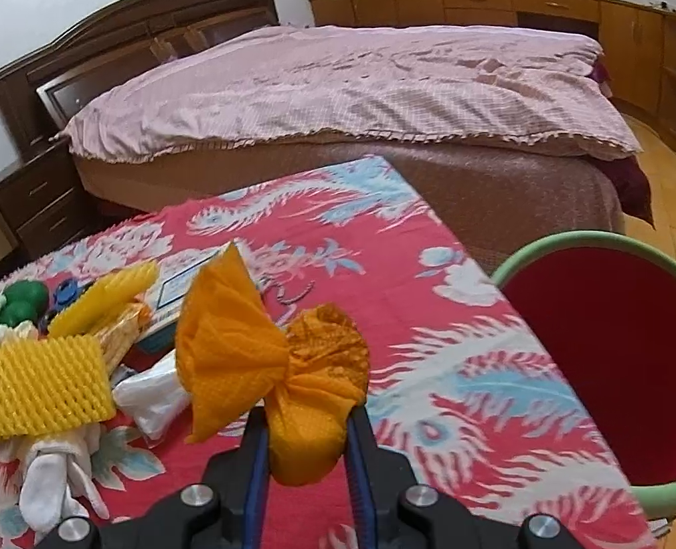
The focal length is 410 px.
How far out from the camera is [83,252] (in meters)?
0.405

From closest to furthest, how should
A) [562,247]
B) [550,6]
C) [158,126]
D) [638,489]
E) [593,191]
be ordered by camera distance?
[638,489] → [562,247] → [593,191] → [158,126] → [550,6]

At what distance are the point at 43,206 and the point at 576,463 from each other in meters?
1.874

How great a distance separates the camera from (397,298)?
0.266 meters

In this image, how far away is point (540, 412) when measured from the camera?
182mm

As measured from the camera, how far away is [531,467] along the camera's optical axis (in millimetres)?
160

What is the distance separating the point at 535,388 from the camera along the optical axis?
19.3cm

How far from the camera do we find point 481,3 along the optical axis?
230.0 centimetres

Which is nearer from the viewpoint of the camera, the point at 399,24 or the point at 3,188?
the point at 3,188

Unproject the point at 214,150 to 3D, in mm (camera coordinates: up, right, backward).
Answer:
(324, -309, -986)

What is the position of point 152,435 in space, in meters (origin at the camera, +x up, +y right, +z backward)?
(-0.086, -0.100, -0.193)

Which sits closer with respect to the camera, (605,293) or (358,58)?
(605,293)

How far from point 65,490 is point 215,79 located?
1729mm

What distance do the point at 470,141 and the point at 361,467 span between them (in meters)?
0.696

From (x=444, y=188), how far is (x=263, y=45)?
176.7cm

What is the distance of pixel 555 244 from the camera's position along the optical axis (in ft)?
1.047

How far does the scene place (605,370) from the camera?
0.353 meters

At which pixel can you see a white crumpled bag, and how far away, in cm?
(153,396), 19.8 cm

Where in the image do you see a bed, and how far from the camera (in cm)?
(371,85), 89.7 cm

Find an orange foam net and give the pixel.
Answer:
(276, 378)
